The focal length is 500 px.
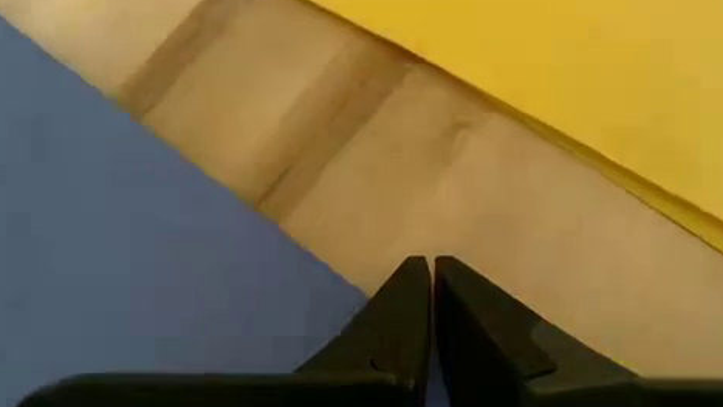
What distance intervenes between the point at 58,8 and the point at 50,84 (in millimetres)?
29

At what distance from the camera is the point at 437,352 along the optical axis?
0.10 meters

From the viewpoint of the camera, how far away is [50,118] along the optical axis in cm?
13.4

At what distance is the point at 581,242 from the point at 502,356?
56 millimetres

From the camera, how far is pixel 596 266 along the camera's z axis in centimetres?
10.6

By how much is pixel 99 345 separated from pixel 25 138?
0.06 meters

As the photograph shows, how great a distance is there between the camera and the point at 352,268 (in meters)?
0.11

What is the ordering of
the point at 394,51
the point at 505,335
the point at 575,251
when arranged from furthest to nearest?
the point at 394,51
the point at 575,251
the point at 505,335

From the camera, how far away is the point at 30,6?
151 mm

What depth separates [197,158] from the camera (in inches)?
5.03

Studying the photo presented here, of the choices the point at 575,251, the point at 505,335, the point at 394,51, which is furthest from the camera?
the point at 394,51

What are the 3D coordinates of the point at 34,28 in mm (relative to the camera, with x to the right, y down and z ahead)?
(-95, -51, 149)

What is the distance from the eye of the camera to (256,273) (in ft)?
0.37

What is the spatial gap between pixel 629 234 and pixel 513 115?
0.04m

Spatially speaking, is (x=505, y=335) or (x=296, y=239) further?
(x=296, y=239)

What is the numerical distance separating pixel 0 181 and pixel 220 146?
5.7 centimetres

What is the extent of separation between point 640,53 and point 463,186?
5.5 centimetres

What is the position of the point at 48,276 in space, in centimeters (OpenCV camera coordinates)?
(-7.4, 1.7, 12.0)

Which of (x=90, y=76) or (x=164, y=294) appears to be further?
(x=90, y=76)

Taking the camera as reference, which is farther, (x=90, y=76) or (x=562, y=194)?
(x=90, y=76)

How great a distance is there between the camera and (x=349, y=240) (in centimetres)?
11.5

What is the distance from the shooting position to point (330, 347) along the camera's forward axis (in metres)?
0.07

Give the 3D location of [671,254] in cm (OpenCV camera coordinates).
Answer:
(6.6, 1.1, 10.4)
